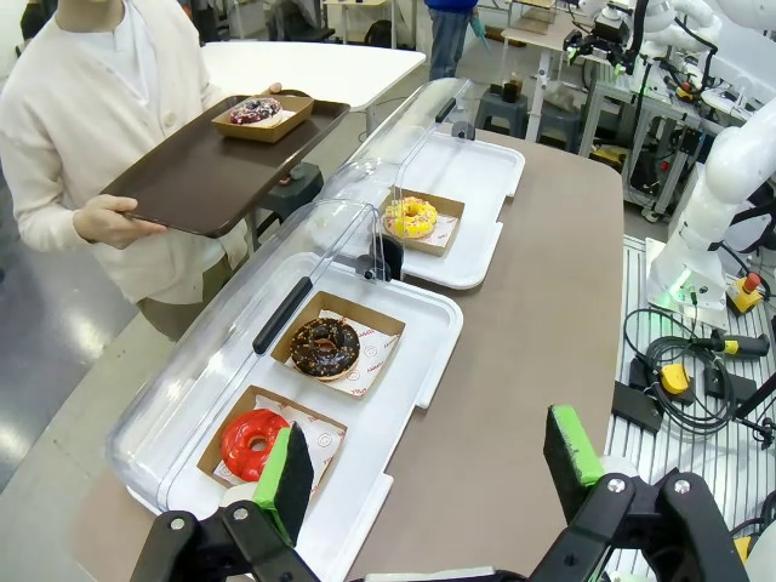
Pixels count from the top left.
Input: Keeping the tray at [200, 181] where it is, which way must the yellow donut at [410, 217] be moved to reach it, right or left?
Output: left
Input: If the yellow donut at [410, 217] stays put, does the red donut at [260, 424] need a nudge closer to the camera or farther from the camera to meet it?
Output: farther
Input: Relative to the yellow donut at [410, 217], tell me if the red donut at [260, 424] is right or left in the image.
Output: left
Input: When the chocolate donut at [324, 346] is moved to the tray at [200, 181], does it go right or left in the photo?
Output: left
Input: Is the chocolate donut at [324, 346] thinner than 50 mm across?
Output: nope
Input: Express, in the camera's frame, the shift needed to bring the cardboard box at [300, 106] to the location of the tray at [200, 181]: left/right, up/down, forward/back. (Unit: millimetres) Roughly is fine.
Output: 107 mm left, 146 mm down and 107 mm back
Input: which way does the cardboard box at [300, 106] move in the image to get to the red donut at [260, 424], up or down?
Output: down
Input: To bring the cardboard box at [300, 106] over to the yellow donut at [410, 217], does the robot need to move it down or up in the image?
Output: down
